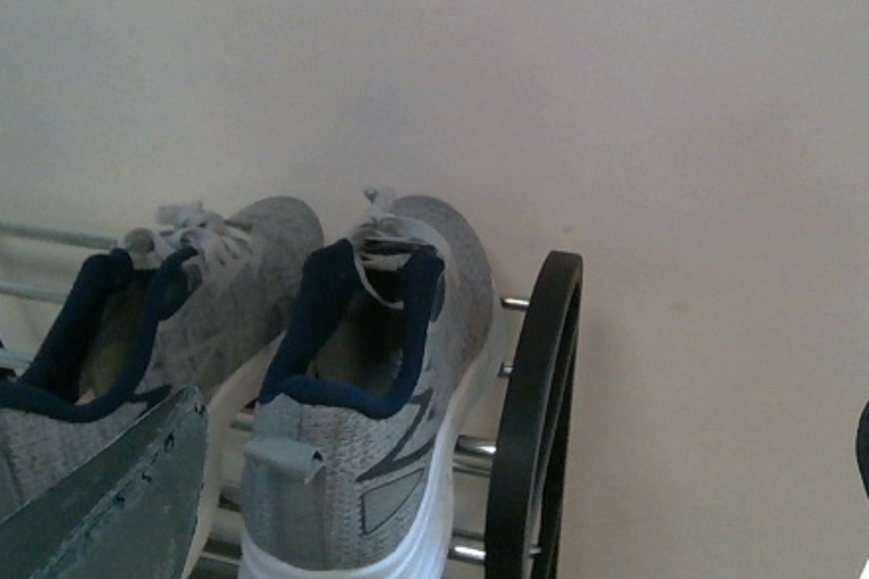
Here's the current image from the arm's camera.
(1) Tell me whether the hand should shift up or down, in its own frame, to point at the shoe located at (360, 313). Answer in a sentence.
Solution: In the tool frame, the vertical direction toward the shoe located at (360, 313) is down.
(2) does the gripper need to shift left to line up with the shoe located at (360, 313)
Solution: Yes.
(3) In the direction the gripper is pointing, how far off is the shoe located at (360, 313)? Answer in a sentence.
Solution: The forward distance from the fingertips along the gripper's axis to the shoe located at (360, 313) is 22.3 cm.
